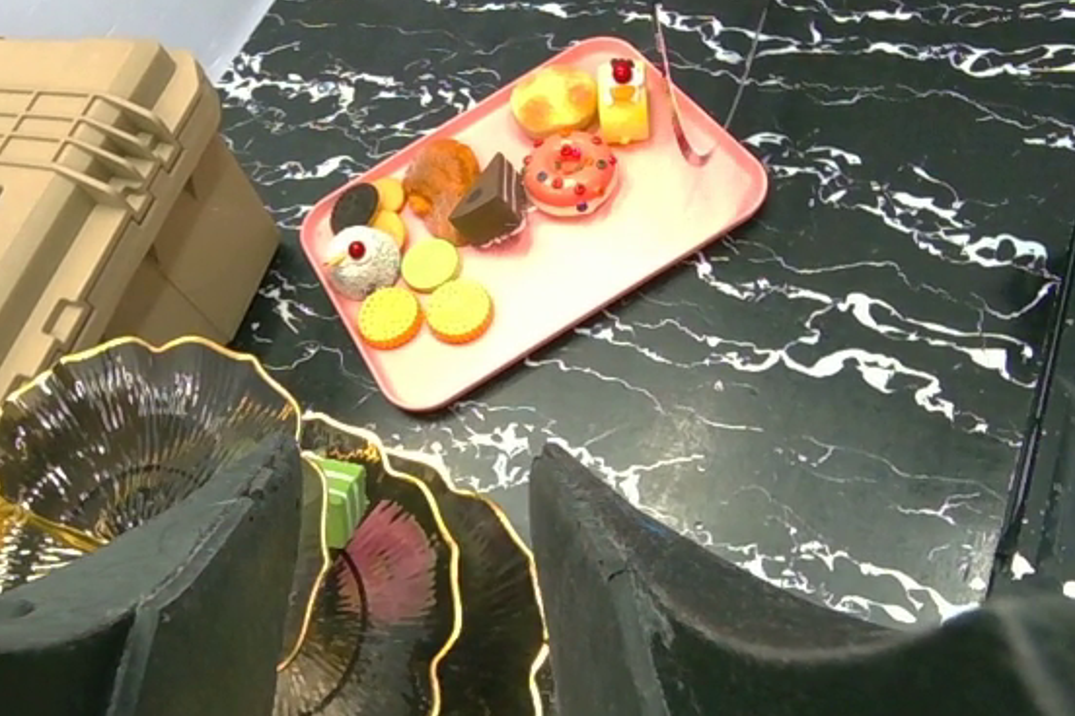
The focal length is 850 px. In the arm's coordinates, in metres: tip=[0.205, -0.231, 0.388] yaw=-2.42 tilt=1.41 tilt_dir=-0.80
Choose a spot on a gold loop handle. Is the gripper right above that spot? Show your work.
Gold loop handle: at (6, 516)
Where the gripper would land: (604, 710)
Gap right in the image ≈ -0.180 m
Gap up in the image ≈ 0.039 m
Image right, in the arm's axes = (cos(yaw), sin(yaw)) = (cos(-2.42), sin(-2.42)) = (-0.751, -0.661)
Image up, in the arm's axes = (-sin(yaw), cos(yaw)) = (0.661, -0.751)
Move = gap right × image right + gap up × image up = -0.180 × (-0.751, -0.661) + 0.039 × (0.661, -0.751) = (0.161, 0.090) m
Target = tip + move = (0.205, -0.231) + (0.161, 0.090) = (0.366, -0.141) m
Length of the move = √(0.161² + 0.090²) = 0.184 m
Lined up (within 0.02 m)? 0.184 ≥ 0.02, so no
